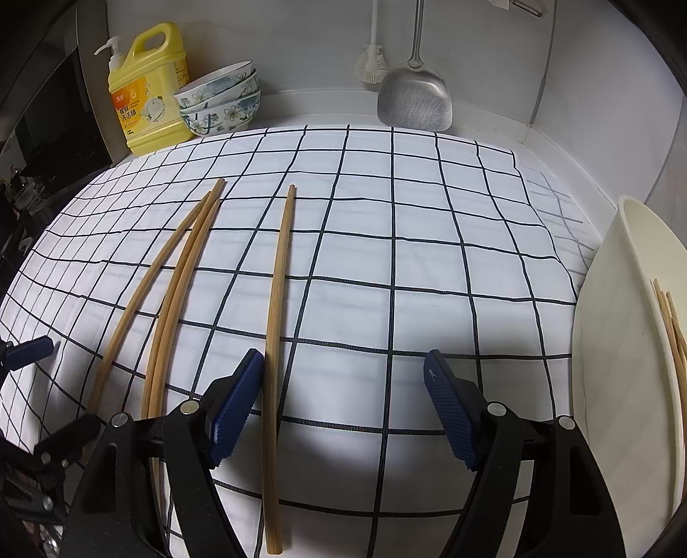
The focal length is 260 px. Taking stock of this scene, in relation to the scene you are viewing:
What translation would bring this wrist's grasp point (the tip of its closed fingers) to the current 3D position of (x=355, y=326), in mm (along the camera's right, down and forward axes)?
(4, -20, 5)

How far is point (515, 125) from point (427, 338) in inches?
16.73

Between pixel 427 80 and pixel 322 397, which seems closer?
pixel 322 397

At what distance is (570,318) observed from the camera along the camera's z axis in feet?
0.422

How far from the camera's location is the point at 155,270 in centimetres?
15.6

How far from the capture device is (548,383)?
10.8 centimetres

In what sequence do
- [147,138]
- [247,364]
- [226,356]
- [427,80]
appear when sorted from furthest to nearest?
[147,138] > [427,80] > [226,356] > [247,364]

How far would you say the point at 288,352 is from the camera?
125mm

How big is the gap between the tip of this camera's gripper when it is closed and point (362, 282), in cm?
4.8

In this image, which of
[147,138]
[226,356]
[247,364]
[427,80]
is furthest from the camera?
[147,138]

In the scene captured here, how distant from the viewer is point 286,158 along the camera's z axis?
9.15 inches

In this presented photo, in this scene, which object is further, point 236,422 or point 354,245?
point 354,245

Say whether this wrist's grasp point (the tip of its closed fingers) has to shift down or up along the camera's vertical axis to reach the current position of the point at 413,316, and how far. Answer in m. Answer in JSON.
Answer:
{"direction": "up", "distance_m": 0.024}

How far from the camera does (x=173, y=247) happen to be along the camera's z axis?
16.9cm

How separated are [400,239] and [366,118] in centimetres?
26.8

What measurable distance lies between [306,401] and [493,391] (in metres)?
0.092

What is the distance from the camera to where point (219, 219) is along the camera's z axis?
0.606ft

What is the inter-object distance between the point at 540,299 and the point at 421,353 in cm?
9.5

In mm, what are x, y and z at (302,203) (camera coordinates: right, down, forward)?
(-32, -68, 192)

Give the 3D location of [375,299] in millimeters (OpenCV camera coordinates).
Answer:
(17, 4, 143)

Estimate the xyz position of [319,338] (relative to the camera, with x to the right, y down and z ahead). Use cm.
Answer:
(-1.3, 2.2, 13.0)

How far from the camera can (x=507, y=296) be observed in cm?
14.2

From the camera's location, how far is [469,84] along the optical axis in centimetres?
27.5

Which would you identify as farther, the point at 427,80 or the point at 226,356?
the point at 427,80

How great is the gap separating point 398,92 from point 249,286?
10.84 inches

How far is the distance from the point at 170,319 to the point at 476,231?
0.213 meters

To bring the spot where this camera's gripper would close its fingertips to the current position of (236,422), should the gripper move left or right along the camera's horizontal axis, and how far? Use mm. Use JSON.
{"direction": "left", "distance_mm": 38}
